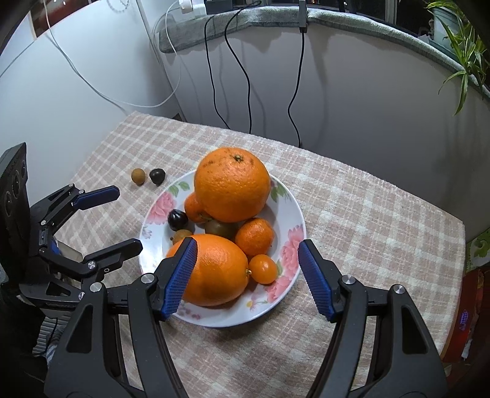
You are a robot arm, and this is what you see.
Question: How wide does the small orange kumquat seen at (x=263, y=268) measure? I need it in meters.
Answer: 0.023

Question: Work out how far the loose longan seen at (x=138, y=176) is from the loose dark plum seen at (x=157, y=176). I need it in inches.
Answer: 1.6

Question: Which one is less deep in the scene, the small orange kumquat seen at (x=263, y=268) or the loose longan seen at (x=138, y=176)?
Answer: small orange kumquat

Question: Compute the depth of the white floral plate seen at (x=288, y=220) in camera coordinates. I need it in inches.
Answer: 7.2

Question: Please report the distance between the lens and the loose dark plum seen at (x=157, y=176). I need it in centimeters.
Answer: 26.1

